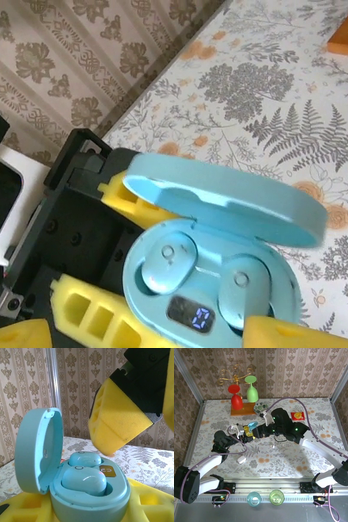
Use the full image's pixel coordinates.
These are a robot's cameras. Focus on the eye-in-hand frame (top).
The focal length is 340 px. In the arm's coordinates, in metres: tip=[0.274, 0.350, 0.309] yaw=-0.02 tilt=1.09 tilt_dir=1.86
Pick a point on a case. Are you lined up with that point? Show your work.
Case: at (218, 293)
Going straight down, the gripper lands at: (167, 341)
Gap right in the image ~ 0.019 m
Gap up in the image ~ 0.011 m
Image right, in the arm's axes = (cos(yaw), sin(yaw)) = (cos(-0.02), sin(-0.02)) = (1.000, -0.020)
Image up, in the arm's axes = (-sin(yaw), cos(yaw)) = (0.020, 1.000)
Move = gap right * image right + gap up * image up = 0.019 * (1.000, -0.020) + 0.011 * (0.020, 1.000) = (0.019, 0.011) m
Goal = tip + move = (0.274, 0.350) + (0.019, 0.011) = (0.293, 0.361) m
Distance to move = sqrt(0.019**2 + 0.011**2) = 0.022 m
Lined up (within 0.02 m)? 0.022 >= 0.02, so no
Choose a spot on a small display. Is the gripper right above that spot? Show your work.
Small display: at (189, 314)
Going straight down, the gripper lands at: (167, 341)
Gap right in the image ~ 0.009 m
Gap up in the image ~ 0.007 m
Image right, in the arm's axes = (cos(yaw), sin(yaw)) = (cos(-0.02), sin(-0.02)) = (1.000, -0.020)
Image up, in the arm's axes = (-sin(yaw), cos(yaw)) = (0.020, 1.000)
Move = gap right * image right + gap up * image up = 0.009 * (1.000, -0.020) + 0.007 * (0.020, 1.000) = (0.009, 0.007) m
Goal = tip + move = (0.274, 0.350) + (0.009, 0.007) = (0.283, 0.357) m
Distance to move = sqrt(0.009**2 + 0.007**2) = 0.011 m
Lined up (within 0.02 m)? 0.011 < 0.02, so yes
